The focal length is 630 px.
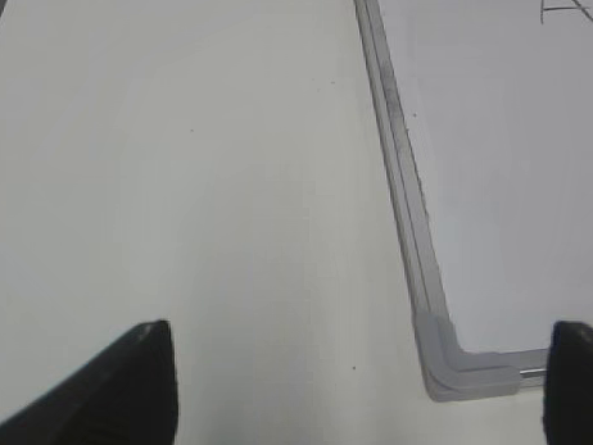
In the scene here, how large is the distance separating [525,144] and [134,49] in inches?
13.37

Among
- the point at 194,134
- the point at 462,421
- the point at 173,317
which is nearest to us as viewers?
the point at 462,421

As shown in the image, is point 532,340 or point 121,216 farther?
point 121,216

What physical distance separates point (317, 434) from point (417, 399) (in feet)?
0.188

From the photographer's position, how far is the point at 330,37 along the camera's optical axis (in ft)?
1.753

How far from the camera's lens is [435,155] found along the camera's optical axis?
43.9 cm

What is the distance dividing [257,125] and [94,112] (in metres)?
0.135

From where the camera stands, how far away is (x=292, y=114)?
19.14 inches

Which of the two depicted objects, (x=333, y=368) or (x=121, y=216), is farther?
(x=121, y=216)

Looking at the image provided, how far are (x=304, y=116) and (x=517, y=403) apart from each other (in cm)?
25.7

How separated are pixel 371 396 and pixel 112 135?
11.28 inches

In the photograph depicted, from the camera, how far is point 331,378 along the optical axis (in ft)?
1.179

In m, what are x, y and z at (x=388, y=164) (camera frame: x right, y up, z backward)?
(0.065, 0.041, -0.442)

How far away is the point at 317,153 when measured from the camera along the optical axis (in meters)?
0.459

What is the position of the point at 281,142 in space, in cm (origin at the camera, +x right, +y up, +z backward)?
(-1.1, 6.0, -47.1)

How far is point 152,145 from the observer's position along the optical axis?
486mm

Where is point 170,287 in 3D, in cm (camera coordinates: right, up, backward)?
(-8.0, -4.1, -40.9)

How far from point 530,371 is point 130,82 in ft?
1.251

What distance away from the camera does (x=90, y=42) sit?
56.9cm

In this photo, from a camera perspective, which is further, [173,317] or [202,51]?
[202,51]

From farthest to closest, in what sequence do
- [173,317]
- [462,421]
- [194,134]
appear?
[194,134] > [173,317] > [462,421]

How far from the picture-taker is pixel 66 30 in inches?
22.98

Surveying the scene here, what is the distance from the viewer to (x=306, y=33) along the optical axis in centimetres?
54.2
